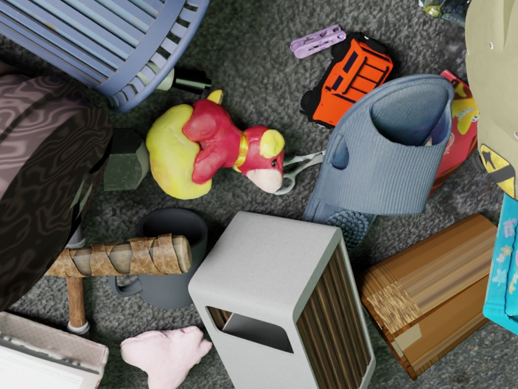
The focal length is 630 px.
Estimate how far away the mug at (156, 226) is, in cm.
64.7
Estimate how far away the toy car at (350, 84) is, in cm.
60.2
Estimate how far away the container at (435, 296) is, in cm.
72.5
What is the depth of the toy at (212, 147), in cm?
60.2
